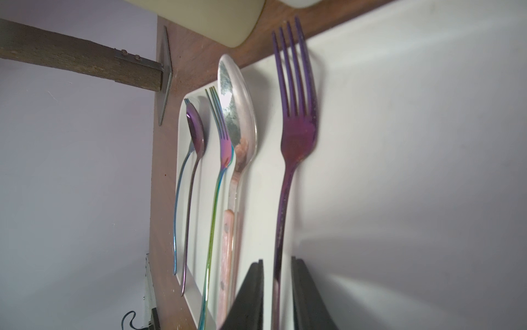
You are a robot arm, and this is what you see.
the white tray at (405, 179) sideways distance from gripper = Right 4.2 centimeters.
